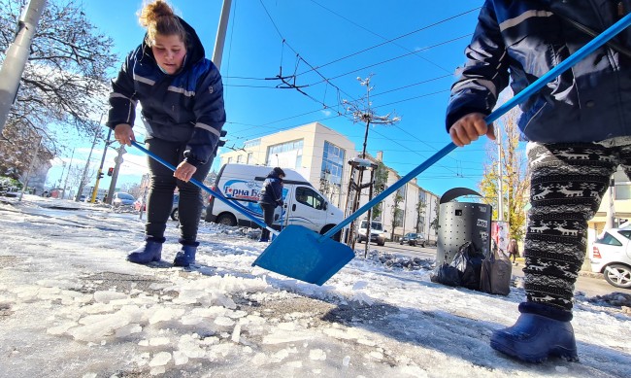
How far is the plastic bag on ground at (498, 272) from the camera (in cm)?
276.4
